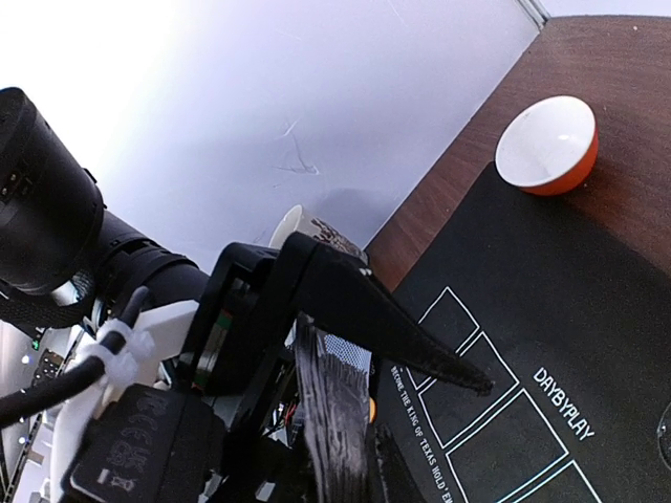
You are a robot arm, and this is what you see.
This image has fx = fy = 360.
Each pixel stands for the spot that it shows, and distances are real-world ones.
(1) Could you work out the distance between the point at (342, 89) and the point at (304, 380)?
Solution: Approx. 0.531 meters.
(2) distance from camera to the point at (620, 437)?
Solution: Approx. 0.166 meters.
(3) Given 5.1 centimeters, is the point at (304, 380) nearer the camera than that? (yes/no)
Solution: No.
